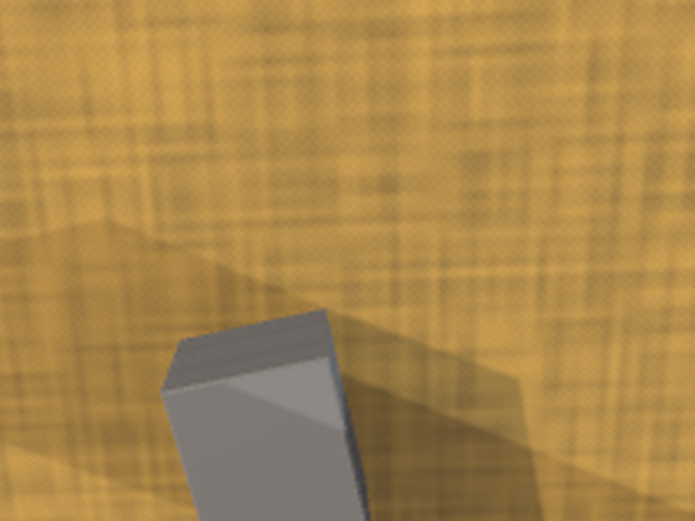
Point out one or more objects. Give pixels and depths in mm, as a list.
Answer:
- block (267, 443): 188 mm

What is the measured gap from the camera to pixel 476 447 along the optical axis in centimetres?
22.6

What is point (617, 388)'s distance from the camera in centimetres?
22.4

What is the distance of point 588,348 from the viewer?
0.724 ft

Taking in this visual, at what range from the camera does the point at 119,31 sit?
0.195m
